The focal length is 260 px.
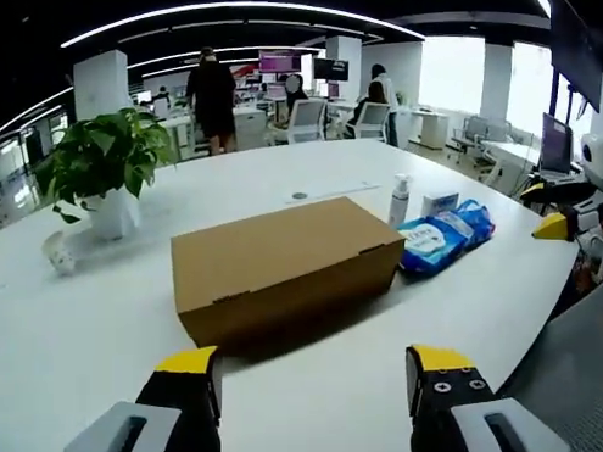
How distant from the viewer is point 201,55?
227.1cm

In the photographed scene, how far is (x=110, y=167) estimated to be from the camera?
411 mm

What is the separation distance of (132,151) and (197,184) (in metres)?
0.321

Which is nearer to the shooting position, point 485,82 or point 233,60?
point 485,82

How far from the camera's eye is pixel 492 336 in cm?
27.0

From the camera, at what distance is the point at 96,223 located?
1.557 feet

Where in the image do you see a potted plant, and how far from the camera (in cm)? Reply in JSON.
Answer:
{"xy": [100, 166], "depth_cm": 39.3}

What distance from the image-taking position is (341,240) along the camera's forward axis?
0.330 metres

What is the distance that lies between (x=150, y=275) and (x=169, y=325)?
5.40 inches

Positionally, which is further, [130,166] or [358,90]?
[358,90]

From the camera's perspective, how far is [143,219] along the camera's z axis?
59.4 centimetres

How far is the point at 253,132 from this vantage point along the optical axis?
122.94 inches

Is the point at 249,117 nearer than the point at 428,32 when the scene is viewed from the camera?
Yes

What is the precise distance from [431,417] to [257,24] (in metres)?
6.528

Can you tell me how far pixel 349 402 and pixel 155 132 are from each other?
676 mm

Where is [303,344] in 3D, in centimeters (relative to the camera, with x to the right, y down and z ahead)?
(0.2, 14.7, 29.8)

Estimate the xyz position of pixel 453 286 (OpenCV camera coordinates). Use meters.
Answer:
(0.254, 0.100, 0.369)

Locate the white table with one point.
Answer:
(51,336)

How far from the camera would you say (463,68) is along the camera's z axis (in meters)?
3.838
